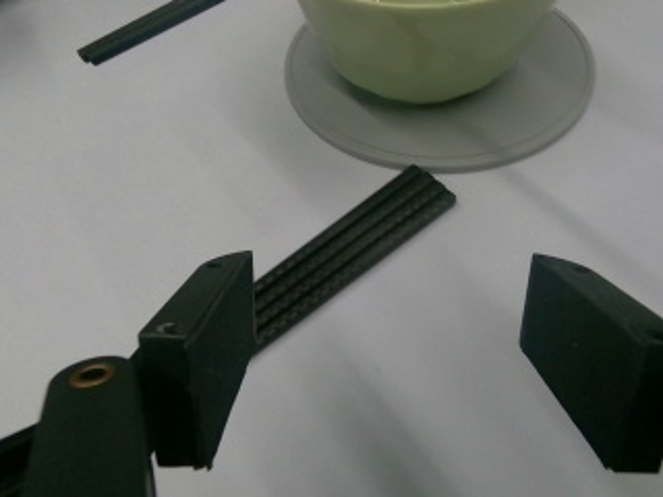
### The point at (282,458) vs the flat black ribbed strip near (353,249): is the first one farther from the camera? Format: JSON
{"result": false}

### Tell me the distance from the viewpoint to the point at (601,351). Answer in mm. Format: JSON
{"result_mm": 72}

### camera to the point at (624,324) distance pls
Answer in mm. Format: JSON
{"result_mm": 69}

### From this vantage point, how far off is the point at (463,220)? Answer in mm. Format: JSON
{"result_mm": 186}

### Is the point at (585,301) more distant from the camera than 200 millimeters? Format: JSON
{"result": false}

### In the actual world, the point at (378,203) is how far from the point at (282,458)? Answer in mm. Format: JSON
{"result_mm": 103}

